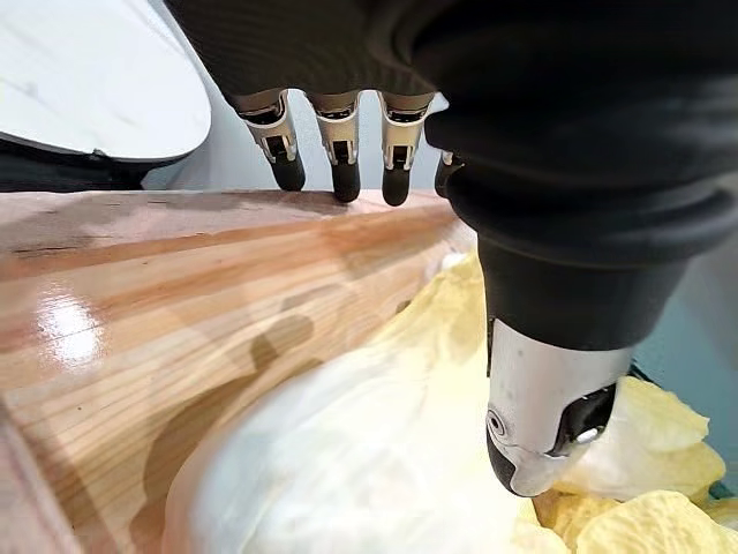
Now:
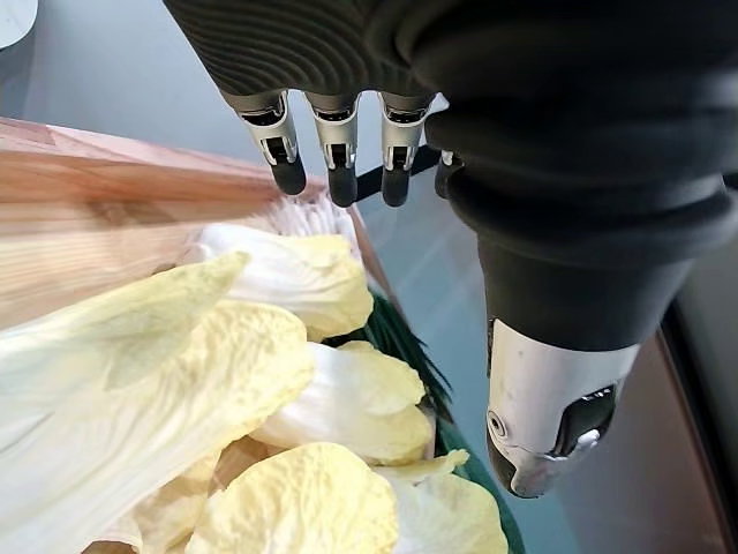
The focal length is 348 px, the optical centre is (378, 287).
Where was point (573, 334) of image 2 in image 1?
on the gripper
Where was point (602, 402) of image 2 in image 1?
on the gripper
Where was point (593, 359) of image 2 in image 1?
on the gripper
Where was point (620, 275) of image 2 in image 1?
on the gripper
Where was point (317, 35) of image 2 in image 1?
on the gripper
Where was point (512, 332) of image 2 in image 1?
on the gripper
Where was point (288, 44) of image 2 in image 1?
on the gripper
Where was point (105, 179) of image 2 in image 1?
[360, 232]
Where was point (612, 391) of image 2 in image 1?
on the gripper
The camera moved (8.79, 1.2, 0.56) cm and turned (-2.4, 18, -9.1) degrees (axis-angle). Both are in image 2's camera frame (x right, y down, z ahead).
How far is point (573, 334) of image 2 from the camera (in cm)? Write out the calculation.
Same point in image 1: it moves with the camera, so can't triangulate
Estimated depth: about 6.9 cm
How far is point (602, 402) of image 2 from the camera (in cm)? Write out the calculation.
Same point in image 1: it moves with the camera, so can't triangulate
Estimated depth: about 7.9 cm
